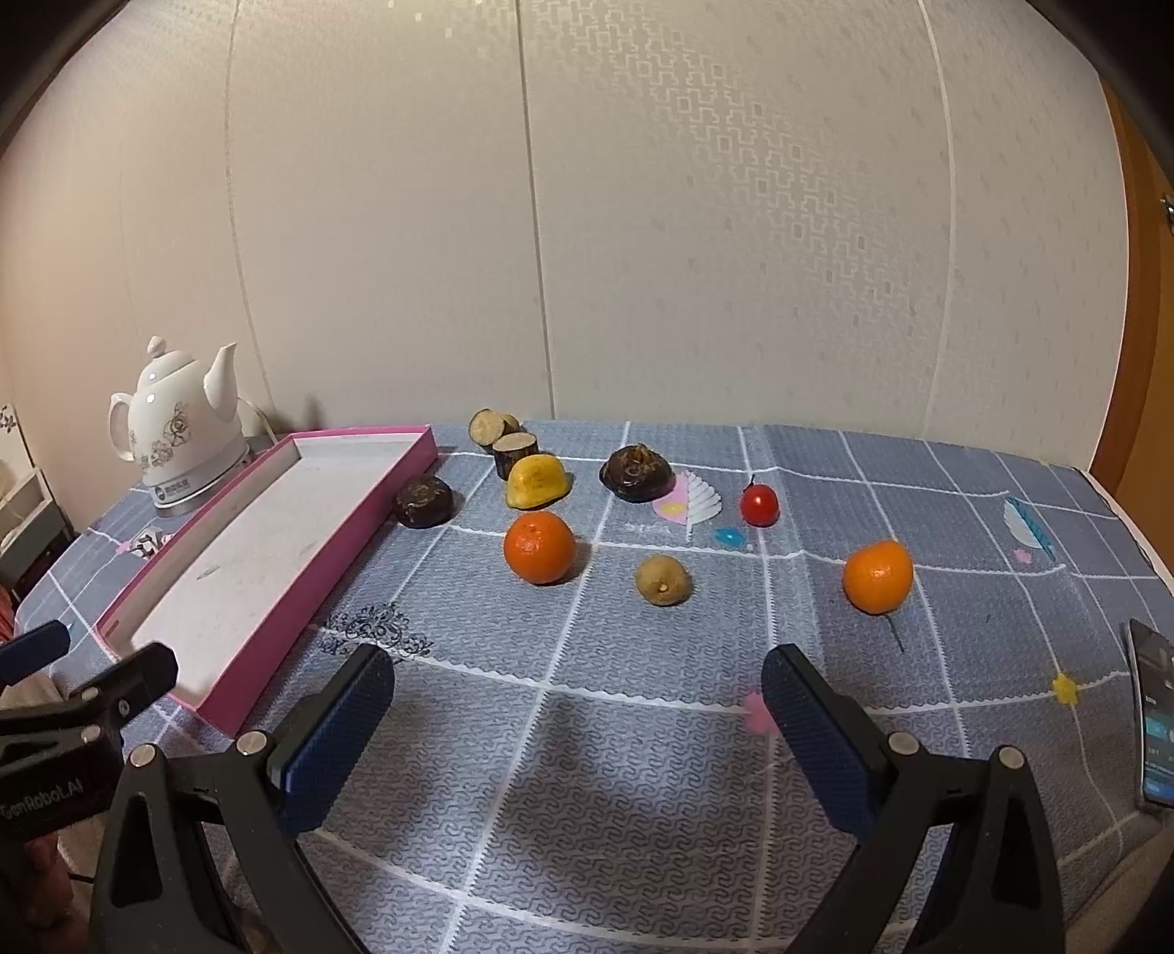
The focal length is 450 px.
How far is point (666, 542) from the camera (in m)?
0.277
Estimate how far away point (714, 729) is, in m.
0.172
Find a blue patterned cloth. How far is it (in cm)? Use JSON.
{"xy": [564, 780], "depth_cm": 15.9}
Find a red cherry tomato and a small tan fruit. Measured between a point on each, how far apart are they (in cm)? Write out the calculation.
Red cherry tomato: pixel (760, 505), depth ≈ 27.5 cm
Small tan fruit: pixel (662, 581), depth ≈ 22.3 cm
Difference across the image ≈ 8.5 cm
Depth difference = 27.5 - 22.3 = 5.2 cm
Total distance = √(difference across the image² + depth difference²) = √(8.5² + 5.2²) = 10.0 cm
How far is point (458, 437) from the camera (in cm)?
42.8
